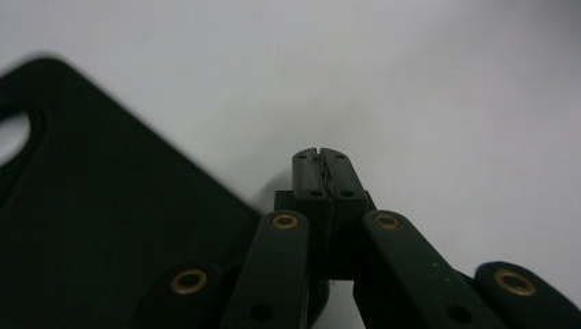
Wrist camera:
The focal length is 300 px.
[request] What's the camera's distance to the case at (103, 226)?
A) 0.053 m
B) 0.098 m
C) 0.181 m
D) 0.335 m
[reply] B)
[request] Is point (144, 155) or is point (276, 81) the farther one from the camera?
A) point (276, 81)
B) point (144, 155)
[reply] A)
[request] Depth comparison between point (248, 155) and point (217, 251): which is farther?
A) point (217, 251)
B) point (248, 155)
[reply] B)
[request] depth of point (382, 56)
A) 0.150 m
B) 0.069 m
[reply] A)
